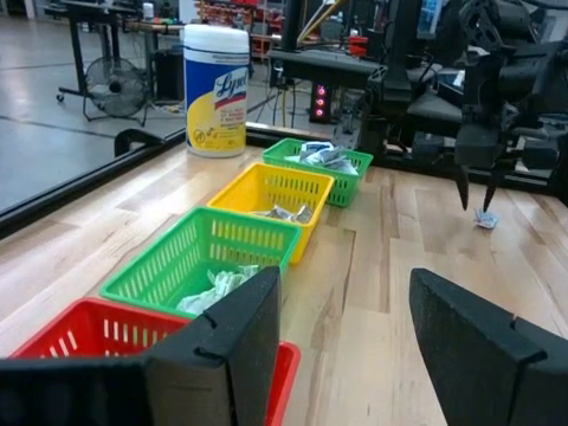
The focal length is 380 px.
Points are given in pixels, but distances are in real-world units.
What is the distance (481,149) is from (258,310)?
17.17 inches

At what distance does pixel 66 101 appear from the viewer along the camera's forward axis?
3.566 meters

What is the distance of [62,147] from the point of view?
2.592 metres

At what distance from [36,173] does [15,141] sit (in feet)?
1.930

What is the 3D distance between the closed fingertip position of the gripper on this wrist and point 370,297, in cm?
31.0

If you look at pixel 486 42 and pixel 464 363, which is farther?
pixel 486 42

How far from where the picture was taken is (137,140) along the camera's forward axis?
29.48 inches

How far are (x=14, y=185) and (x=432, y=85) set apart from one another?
2184mm

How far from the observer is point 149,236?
1.558ft

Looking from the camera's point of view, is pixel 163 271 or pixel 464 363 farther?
pixel 163 271

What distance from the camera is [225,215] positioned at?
401 mm

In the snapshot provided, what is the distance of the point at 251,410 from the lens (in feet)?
0.249

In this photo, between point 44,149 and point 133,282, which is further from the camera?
point 44,149

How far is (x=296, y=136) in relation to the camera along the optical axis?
2.818 ft

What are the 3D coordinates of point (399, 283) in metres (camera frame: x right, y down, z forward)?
(0.131, 0.080, 0.425)

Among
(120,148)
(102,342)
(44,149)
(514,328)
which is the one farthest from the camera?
(44,149)

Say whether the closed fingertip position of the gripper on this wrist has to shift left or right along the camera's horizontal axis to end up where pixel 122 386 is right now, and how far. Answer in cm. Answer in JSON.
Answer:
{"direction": "left", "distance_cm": 3.4}

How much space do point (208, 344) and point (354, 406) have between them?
26.3cm

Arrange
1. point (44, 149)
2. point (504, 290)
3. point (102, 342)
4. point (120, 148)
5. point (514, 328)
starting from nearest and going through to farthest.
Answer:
point (514, 328), point (102, 342), point (504, 290), point (120, 148), point (44, 149)

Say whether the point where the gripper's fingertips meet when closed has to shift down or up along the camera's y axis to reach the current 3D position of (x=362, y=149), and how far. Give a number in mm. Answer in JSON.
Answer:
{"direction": "up", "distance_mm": 142}

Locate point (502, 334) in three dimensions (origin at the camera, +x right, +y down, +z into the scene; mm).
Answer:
(39, 22, 65)

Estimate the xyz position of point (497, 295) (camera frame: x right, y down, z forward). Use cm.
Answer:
(24.4, 9.4, 41.7)

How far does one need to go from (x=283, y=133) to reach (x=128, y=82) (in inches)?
113.45

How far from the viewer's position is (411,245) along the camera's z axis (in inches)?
19.76

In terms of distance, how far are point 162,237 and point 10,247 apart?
0.205 meters

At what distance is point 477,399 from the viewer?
0.226 ft

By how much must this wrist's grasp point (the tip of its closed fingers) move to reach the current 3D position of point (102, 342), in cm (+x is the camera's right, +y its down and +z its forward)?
(-15.3, 7.6, 18.4)
